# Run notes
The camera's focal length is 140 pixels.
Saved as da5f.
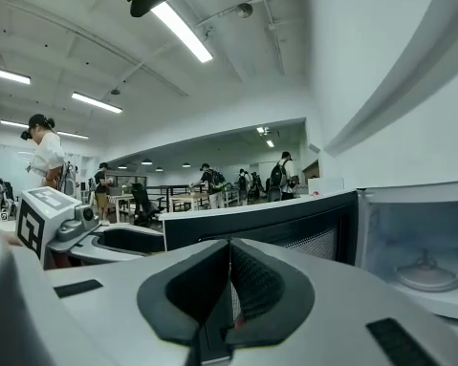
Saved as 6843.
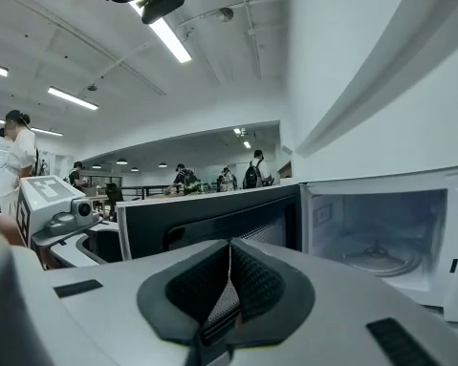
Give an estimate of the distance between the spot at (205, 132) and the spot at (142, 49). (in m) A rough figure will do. Approximately 1.9 m.
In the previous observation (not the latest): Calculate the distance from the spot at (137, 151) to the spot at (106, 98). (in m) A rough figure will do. Approximately 1.8 m.
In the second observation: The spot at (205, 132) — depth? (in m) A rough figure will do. Approximately 2.8 m.
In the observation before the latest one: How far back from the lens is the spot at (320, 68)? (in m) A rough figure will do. Approximately 1.2 m.
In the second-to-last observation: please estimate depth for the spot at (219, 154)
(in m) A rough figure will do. Approximately 4.8 m.
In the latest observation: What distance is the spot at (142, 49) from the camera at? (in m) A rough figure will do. Approximately 1.6 m.
